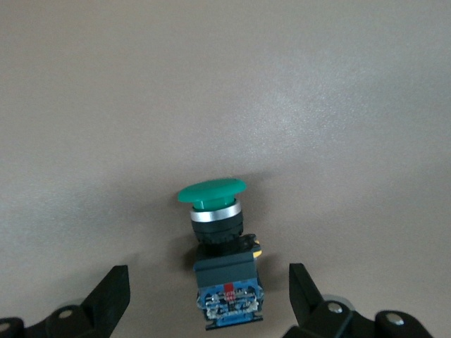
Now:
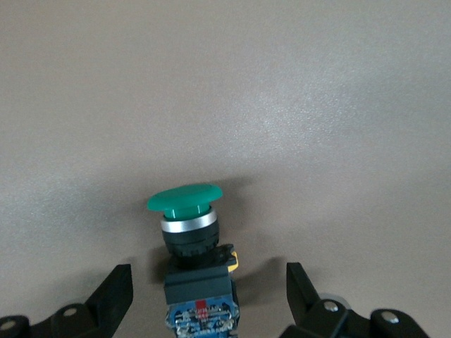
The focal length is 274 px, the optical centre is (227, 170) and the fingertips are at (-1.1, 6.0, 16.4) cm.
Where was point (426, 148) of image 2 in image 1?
[434, 143]
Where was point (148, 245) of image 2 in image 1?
[175, 236]
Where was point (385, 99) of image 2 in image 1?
[395, 97]
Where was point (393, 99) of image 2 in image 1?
[402, 97]
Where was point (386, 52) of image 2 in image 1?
[395, 53]
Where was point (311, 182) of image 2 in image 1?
[327, 176]
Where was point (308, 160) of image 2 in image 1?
[323, 155]
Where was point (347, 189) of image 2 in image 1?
[360, 181]
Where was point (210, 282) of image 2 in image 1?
[236, 267]
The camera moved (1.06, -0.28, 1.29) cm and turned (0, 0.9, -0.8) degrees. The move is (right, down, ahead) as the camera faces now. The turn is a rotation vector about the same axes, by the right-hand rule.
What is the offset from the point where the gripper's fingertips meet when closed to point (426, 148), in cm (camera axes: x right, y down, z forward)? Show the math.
Same point in image 1: (434, 143)
Lens distortion: small
Corrected for the turn = (434, 143) rotated by (0, -0.9, 0.8) degrees = (428, 146)
Shift in x = 428 - 426 = 2 px, too small to triangulate
Estimated depth ≈ 15.9 cm
Right of the camera ≈ 11.8 cm
Down from the camera ≈ -1.3 cm
From the fingertips = (right, down, depth) - fingertips = (11.8, -1.3, 15.9) - (-1.1, 6.0, 16.4) = (12.9, -7.3, -0.5) cm
Would the fingertips close on that exact spot? no
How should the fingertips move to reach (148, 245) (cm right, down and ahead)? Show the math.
Same point in image 1: (175, 236)
Lens distortion: small
Corrected for the turn = (175, 236) rotated by (0, -0.9, 0.8) degrees = (170, 235)
Shift in x = 170 - 148 = 22 px
Pixels from centre = 170 - 227 = -57 px
Depth = (focal length × move right - pixels from centre × move ahead) / shift = (274 × 1.06 - (-57) × 1.29) / 22 = (290.44 - (-73.53)) / 22 = 363.97 / 22 = 16.5 cm
Right of the camera = (x - centre x) × depth / focal length = (148 - 227) × 16.5 / 274 = -4.8 cm
Down from the camera = (y - centre y) × depth / focal length = (245 - 170) × 16.5 / 274 = 4.5 cm
From the fingertips = (right, down, depth) - fingertips = (-4.8, 4.5, 16.5) - (-1.1, 6.0, 16.4) = (-3.7, -1.5, 0.1) cm
Would the fingertips close on that exact spot? maybe
